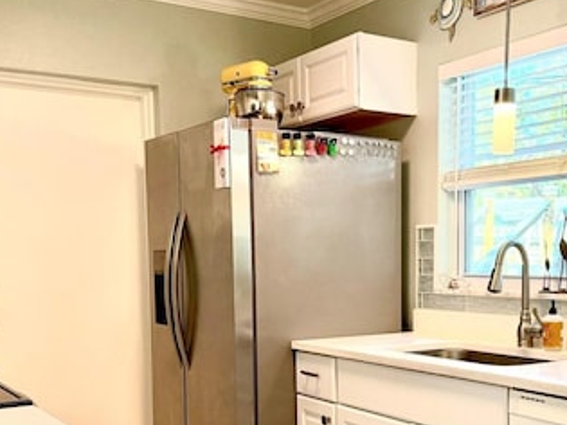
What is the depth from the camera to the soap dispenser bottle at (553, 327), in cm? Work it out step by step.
Opposite edges: (553, 300), (553, 349)
Real size across the line of sight ≈ 17.3 cm
Apparent size = 349 - 300 = 49 px
Focal length ≈ 790 px
Distance from the camera = focal length · real size / apparent size = 790 · 17.3 / 49 = 278.9 cm
